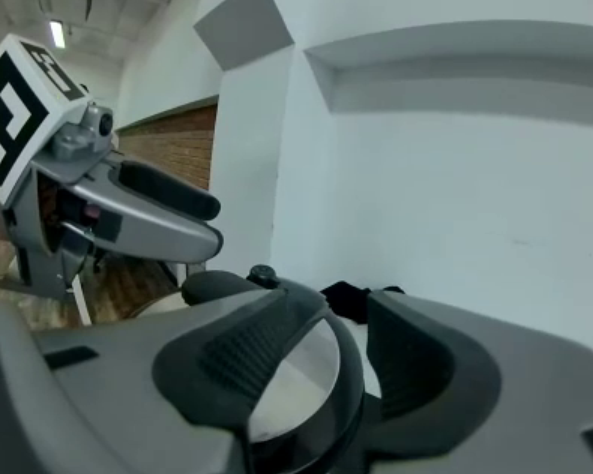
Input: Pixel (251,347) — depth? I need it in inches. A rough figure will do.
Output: 4 inches
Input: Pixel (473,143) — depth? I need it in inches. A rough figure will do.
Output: 16 inches
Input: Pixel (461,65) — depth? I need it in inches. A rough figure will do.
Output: 14 inches
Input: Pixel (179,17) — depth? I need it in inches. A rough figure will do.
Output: 47 inches
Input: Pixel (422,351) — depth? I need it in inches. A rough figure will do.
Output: 3 inches
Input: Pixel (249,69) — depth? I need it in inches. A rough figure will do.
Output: 24 inches
